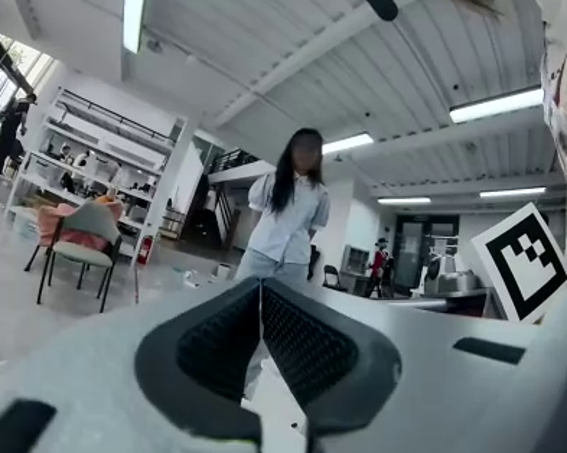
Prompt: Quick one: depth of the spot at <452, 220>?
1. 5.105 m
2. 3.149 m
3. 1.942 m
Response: 1.

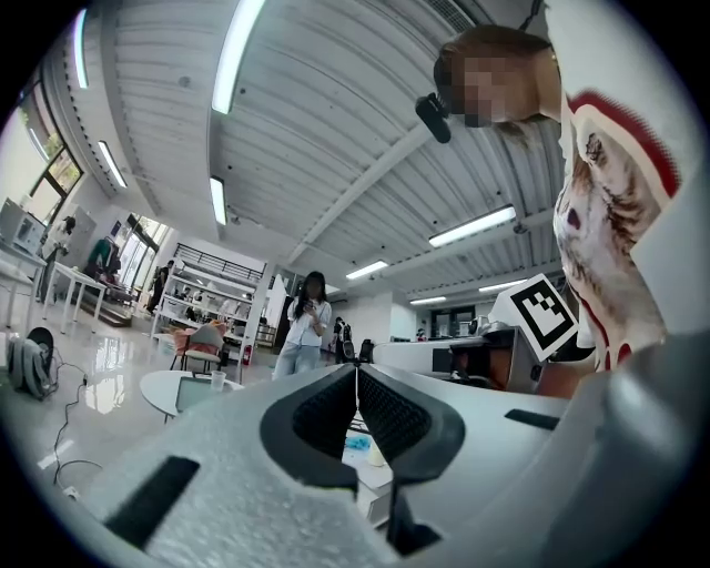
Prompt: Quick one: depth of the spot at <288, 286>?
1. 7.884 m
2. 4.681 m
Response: 1.

